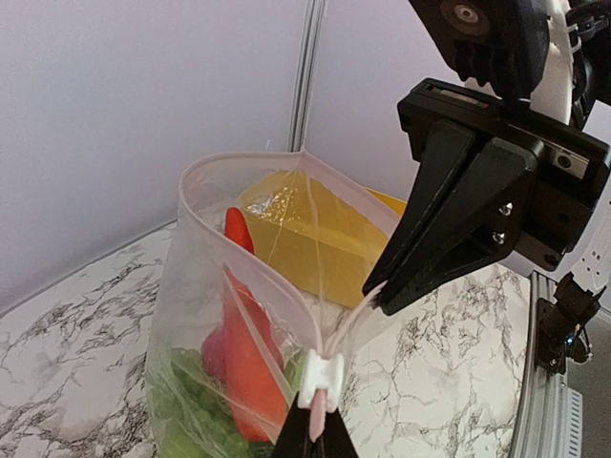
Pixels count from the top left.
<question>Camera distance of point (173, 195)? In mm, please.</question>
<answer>Measured from the camera, point (173, 195) is 627 mm away.</answer>
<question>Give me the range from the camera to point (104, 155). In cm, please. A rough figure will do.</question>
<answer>Measured from the camera, point (104, 155) is 46 cm away.</answer>
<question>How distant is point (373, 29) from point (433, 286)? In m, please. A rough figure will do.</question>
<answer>In the real scene, point (433, 286) and point (373, 29) are separated by 0.75 m, point to point.</answer>
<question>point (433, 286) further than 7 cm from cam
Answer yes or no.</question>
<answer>yes</answer>
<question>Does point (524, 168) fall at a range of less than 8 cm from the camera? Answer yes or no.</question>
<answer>no</answer>
